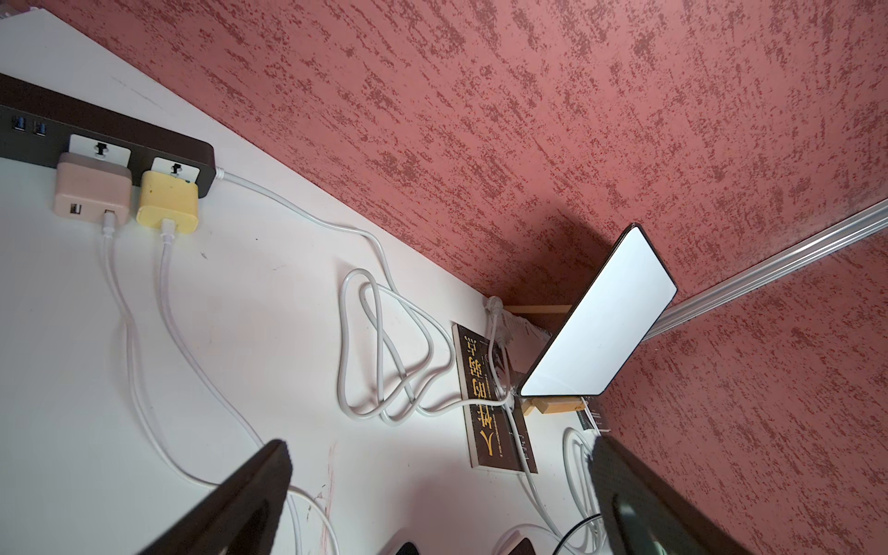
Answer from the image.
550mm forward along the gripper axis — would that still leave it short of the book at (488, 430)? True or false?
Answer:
False
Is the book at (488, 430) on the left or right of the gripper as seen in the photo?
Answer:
Hmm, right.
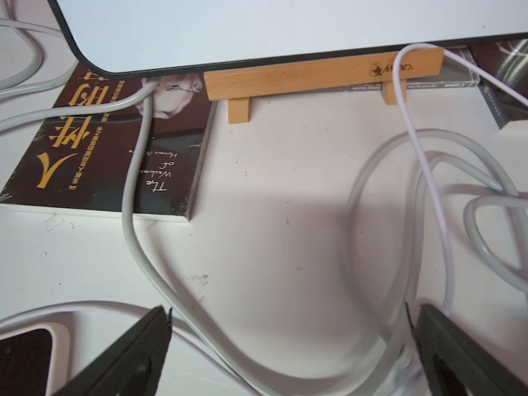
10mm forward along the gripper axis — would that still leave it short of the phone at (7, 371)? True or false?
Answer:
True
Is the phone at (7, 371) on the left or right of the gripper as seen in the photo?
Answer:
Hmm, left.
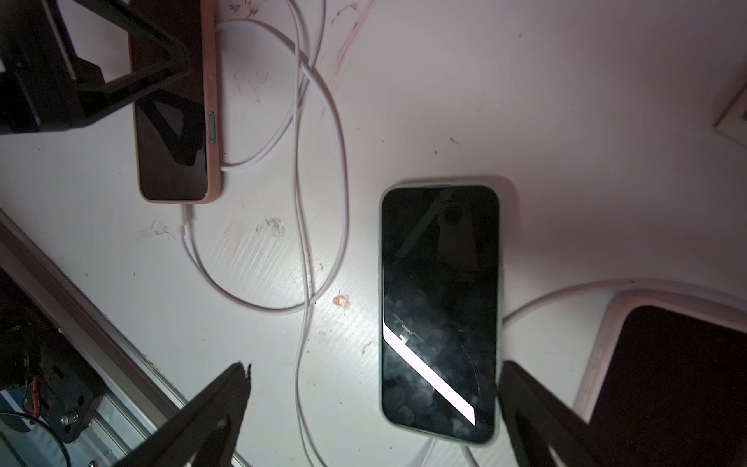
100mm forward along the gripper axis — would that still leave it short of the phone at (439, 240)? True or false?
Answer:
False
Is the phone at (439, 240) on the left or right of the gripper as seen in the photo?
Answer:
Hmm, right.
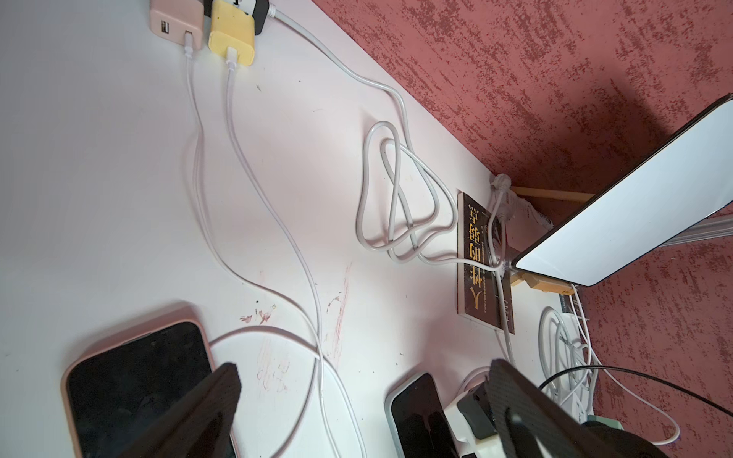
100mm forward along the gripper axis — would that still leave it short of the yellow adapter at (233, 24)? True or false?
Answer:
True
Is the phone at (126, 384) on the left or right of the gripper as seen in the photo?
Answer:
Hmm, left.
